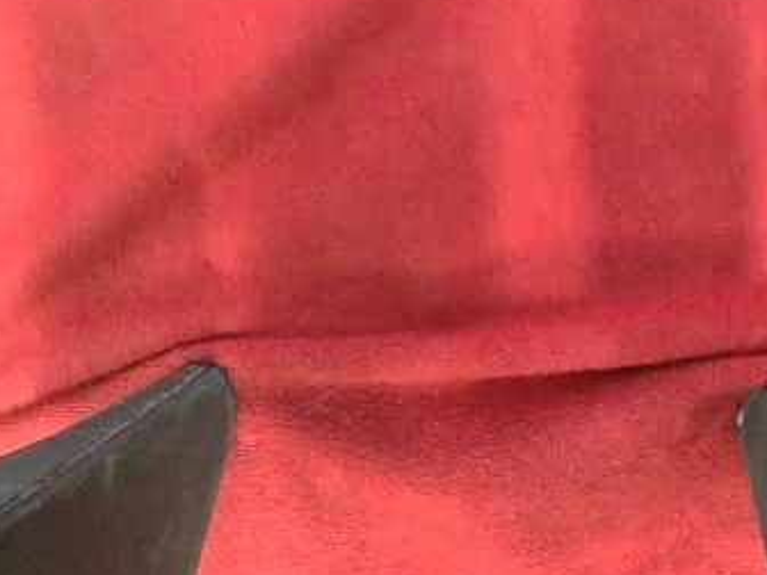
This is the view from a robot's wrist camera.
For the fingertips to be even with the red cloth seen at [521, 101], the arm must advance 1.1 inches.
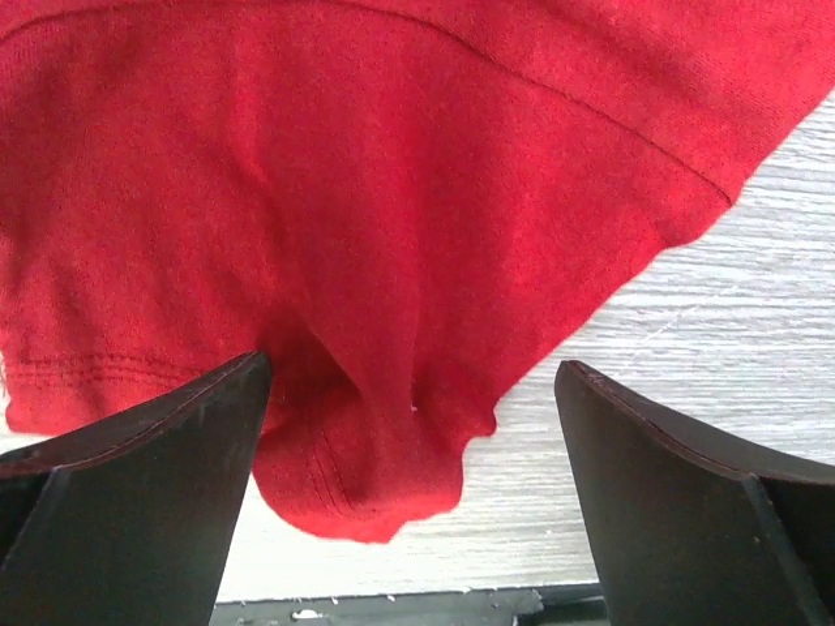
For the fingertips to be even with the red cloth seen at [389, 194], the arm must advance 1.2 inches.
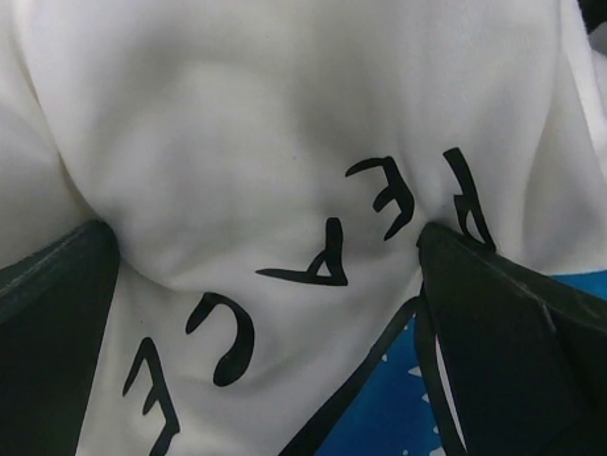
For the fingertips to be even with the white t-shirt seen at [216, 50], the arm must advance 0.7 inches.
